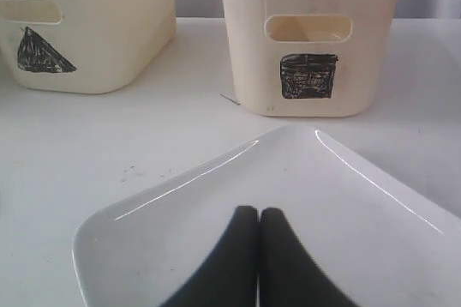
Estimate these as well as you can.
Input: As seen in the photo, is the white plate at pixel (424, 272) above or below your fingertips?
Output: The white plate at pixel (424, 272) appears below the fingertips in the photo.
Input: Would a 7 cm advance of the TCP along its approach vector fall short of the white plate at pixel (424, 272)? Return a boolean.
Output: True
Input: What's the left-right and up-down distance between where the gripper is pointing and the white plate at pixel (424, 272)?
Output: You'd go 11.9 cm to the right and 13.2 cm down.
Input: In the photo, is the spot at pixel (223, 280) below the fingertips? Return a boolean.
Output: True.
